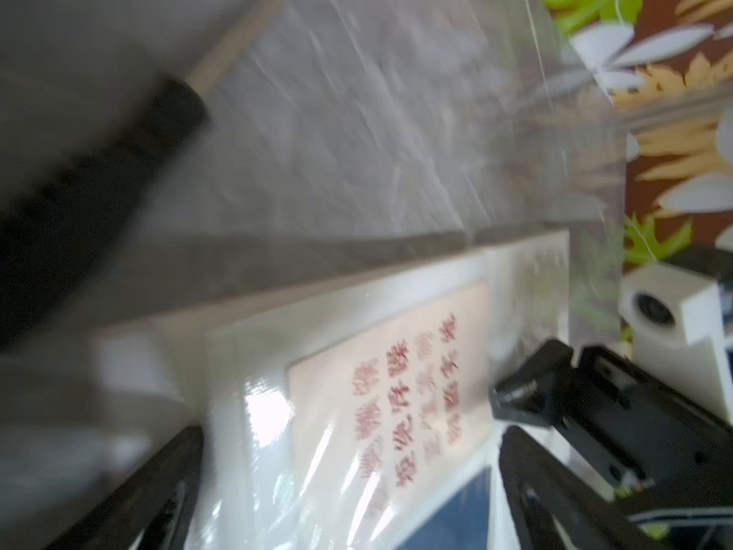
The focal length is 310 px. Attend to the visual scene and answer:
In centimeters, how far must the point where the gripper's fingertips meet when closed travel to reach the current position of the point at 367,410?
5.9

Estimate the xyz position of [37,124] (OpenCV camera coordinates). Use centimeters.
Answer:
(-8.0, -3.4, 7.0)

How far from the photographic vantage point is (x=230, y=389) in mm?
106

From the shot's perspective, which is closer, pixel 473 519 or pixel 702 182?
pixel 473 519

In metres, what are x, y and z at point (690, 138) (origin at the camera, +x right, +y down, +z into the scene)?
(0.579, -0.230, 0.583)

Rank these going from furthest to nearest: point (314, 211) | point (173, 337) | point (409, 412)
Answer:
point (409, 412) > point (314, 211) > point (173, 337)

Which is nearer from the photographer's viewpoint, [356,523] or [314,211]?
[314,211]

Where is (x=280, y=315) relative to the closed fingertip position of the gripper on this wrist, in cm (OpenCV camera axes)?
(-2.8, -3.5, 2.3)

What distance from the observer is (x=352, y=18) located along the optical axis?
0.453 ft

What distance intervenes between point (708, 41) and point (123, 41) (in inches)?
25.54

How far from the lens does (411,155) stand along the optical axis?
0.169 meters

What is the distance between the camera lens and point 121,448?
85 millimetres

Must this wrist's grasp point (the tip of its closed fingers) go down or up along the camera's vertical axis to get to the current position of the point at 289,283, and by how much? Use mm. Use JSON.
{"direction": "up", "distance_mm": 46}

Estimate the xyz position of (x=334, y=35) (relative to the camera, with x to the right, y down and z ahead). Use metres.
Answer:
(-0.014, -0.096, 0.131)

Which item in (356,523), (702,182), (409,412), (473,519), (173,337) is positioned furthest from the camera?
(702,182)

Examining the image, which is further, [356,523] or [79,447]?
[356,523]

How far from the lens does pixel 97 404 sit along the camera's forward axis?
8.1cm

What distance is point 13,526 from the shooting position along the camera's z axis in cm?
7.1

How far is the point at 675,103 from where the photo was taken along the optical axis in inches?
22.49

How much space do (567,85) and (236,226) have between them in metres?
0.401

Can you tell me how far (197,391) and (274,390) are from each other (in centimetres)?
2.8

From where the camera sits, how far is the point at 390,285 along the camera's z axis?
161mm

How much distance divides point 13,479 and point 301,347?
0.083 metres

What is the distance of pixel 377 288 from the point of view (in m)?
0.155

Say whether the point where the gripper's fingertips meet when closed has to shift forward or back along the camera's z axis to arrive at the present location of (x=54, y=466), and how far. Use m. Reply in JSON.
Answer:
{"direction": "back", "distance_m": 0.020}

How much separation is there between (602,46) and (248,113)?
518mm

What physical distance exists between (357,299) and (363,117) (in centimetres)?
8.0
